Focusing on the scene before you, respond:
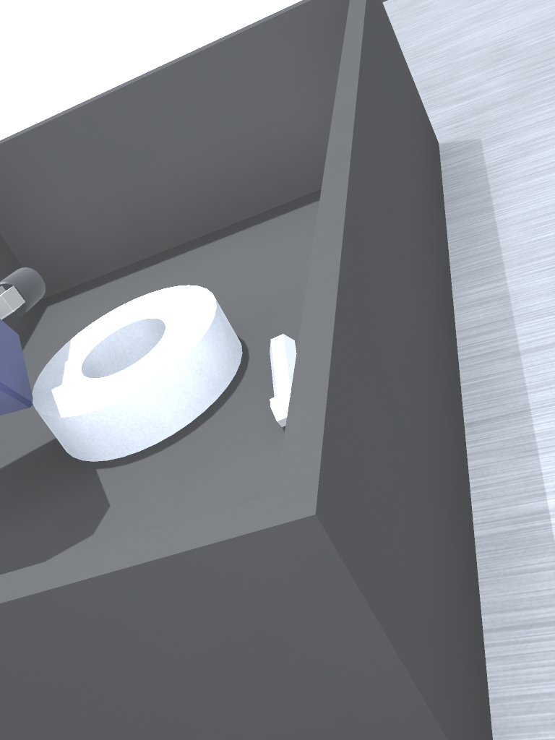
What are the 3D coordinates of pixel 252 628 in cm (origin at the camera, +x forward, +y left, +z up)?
(14.2, 0.4, -3.7)

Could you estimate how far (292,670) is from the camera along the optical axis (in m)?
0.15

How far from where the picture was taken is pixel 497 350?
0.27 m

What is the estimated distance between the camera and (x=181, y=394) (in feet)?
1.01

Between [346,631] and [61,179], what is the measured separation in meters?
0.33

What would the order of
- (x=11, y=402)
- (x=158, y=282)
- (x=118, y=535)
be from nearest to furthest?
(x=118, y=535), (x=11, y=402), (x=158, y=282)

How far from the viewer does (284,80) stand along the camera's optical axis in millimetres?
395

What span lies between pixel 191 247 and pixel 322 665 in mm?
306

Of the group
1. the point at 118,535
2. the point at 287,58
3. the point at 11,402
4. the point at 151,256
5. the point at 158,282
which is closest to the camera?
the point at 118,535

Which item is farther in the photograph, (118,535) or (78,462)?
(78,462)

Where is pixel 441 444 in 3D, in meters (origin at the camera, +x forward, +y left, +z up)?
(0.219, -0.036, -0.016)

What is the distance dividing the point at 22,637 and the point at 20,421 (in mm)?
228

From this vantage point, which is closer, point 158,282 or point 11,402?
point 11,402

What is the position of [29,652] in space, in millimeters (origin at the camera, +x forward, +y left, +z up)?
(150, 37, -43)

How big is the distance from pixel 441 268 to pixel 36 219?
0.695ft

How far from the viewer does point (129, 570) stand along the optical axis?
13.8cm

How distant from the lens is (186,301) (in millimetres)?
339

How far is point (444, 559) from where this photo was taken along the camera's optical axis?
0.19m

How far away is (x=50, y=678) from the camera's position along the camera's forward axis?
15.3 cm

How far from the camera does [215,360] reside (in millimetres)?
316

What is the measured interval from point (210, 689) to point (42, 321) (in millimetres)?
314
